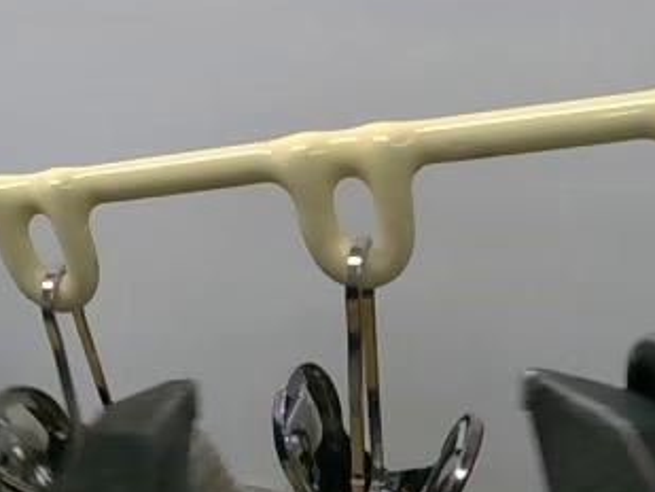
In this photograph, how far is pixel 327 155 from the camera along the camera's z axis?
0.135m

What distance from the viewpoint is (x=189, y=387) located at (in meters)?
0.102

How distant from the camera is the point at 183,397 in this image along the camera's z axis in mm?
97

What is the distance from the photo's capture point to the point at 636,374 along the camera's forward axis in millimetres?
117

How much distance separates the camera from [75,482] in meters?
0.074

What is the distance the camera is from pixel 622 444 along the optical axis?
8.0 cm

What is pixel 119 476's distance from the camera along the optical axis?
0.075 meters
